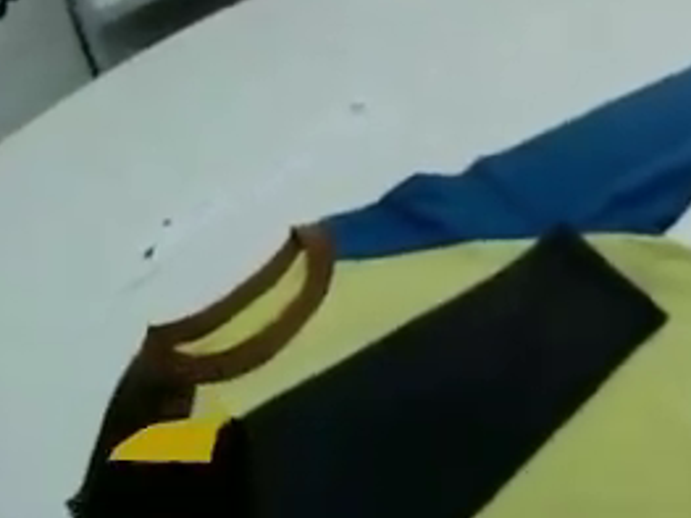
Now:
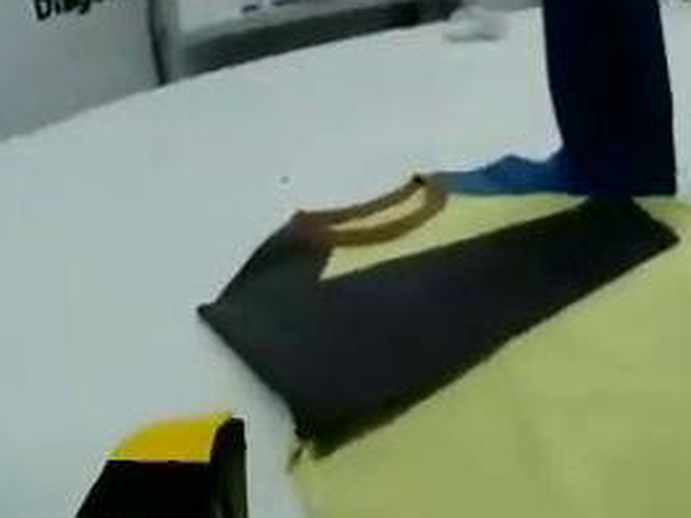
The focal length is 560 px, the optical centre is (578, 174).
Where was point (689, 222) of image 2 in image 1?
[673, 278]
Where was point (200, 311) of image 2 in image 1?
[74, 507]
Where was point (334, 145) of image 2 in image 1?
[209, 179]
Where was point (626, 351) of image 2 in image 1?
out of view
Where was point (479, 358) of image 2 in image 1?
out of view
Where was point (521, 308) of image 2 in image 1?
[444, 494]
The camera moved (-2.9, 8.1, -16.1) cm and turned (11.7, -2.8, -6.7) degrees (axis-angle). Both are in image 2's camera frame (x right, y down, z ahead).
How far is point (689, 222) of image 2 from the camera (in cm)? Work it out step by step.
In image 1: (673, 278)
Lens distortion: small
Without the rotation = (673, 278) rotated by (-11.7, 2.8, 6.7) degrees = (688, 417)
Shift in y = 417 - 222 = 195 px
Pixels from centre = 417 - 174 = 243 px
Depth = (focal length * move down - pixels from centre * move ahead) / shift = (560 * 8.1 - 243 * (-16.1)) / 195 = (4536 - (-3912.3)) / 195 = 8448.3 / 195 = 43.3 cm
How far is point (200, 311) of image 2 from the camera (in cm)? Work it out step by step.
In image 1: (74, 507)
Lens distortion: too large to triangulate
Depth: about 29.4 cm
